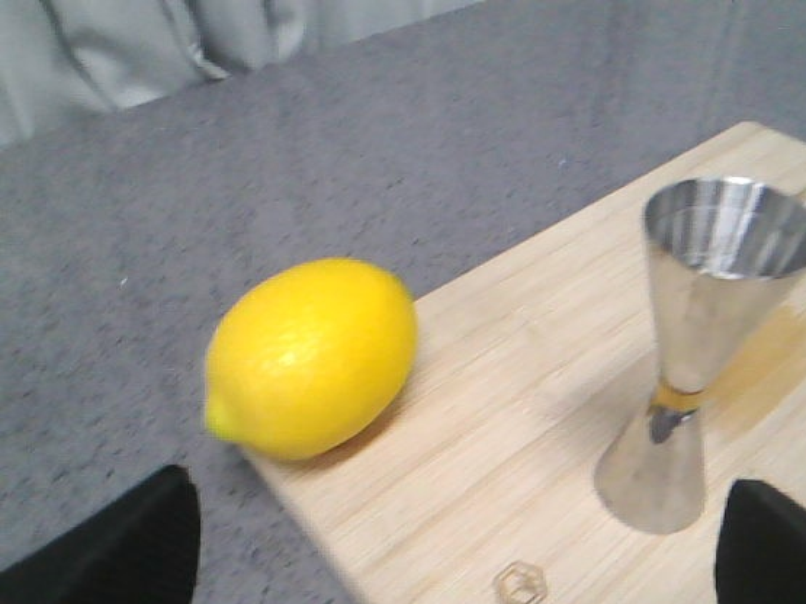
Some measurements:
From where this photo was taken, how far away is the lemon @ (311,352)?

Roughly 24 centimeters.

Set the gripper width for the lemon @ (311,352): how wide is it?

Roughly 7 centimeters.

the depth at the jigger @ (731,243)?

Roughly 21 centimeters.

